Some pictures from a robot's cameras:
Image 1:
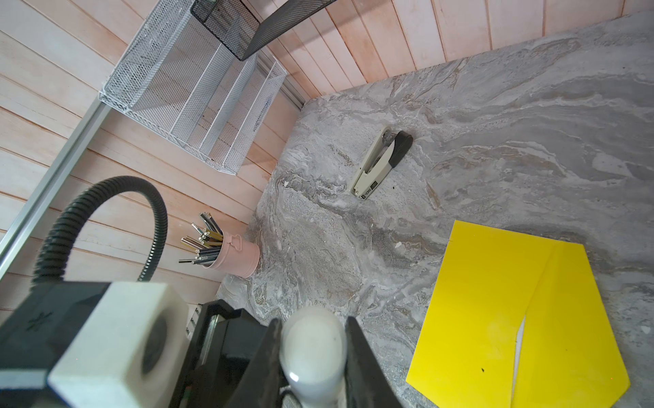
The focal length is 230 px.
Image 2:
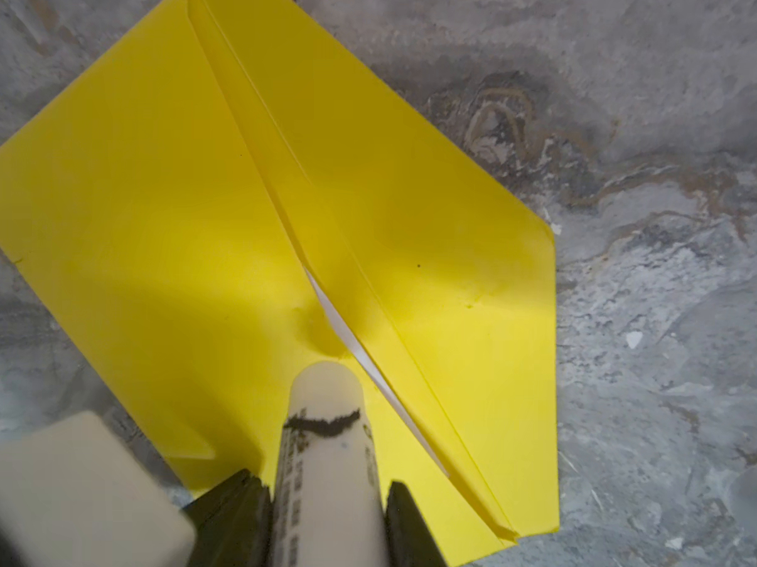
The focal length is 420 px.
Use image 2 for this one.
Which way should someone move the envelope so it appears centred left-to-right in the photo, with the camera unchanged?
right

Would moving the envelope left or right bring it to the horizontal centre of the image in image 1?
left

